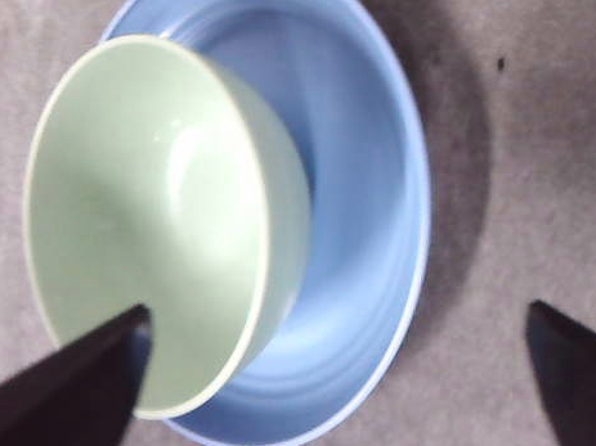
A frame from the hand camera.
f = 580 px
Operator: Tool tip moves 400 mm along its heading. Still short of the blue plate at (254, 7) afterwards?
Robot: nope
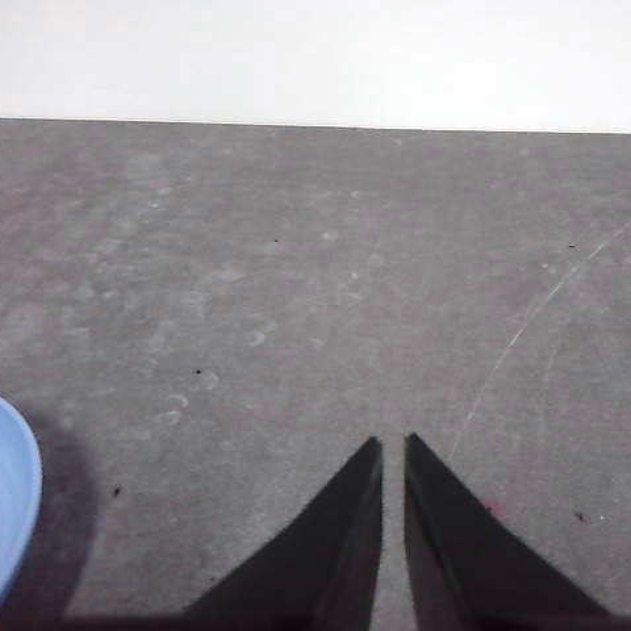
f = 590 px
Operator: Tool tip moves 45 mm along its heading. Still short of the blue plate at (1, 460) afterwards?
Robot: yep
